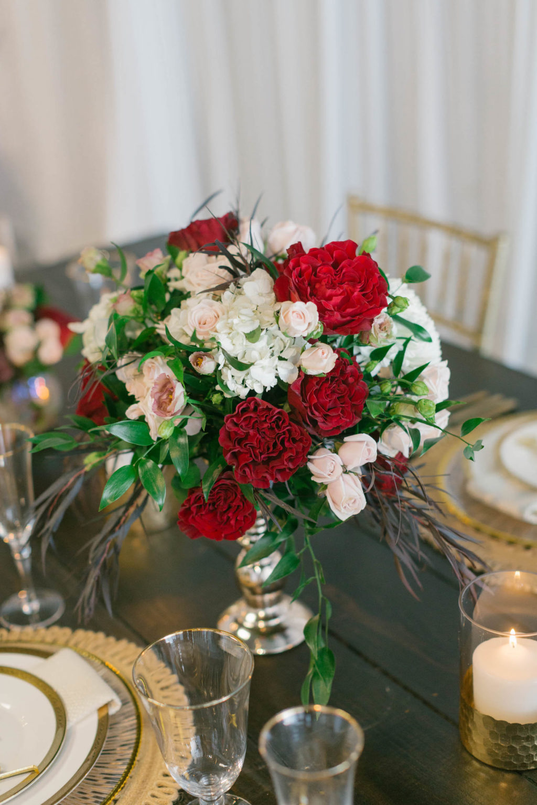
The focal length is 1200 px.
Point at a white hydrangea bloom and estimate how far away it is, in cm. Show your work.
Pixel: (266, 345)
Opposite edges: (245, 277), (261, 391)
Apparent span = √((261 − 245)² + (391 − 277)²) = 115 px
Physical span ≈ 10.8 cm
Distance = focal length × physical span ÷ apparent span = 1200 × 10.8 ÷ 115 = 112.7 cm
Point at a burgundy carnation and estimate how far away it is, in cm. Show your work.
Pixel: (335, 285)
Opposite edges: (289, 263), (383, 308)
Apparent span = √((383 − 289)² + (308 − 263)²) = 104 px
Physical span ≈ 9.8 cm
Distance = focal length × physical span ÷ apparent span = 1200 × 9.8 ÷ 104 = 113.1 cm
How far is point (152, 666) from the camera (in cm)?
109.1
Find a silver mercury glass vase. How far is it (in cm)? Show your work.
Pixel: (263, 604)
Opposite edges: (247, 531), (274, 652)
Apparent span = √((274 − 247)² + (652 − 531)²) = 124 px
Physical span ≈ 13.9 cm
Distance = focal length × physical span ÷ apparent span = 1200 × 13.9 ÷ 124 = 134.5 cm
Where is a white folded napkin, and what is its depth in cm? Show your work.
Pixel: (76, 685)
Opposite edges: (45, 659), (111, 715)
Apparent span = √((111 − 45)² + (715 − 659)²) = 87 px
Physical span ≈ 9.0 cm
Distance = focal length × physical span ÷ apparent span = 1200 × 9.0 ÷ 87 = 124.1 cm
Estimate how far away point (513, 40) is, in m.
2.543
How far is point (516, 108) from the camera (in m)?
2.606
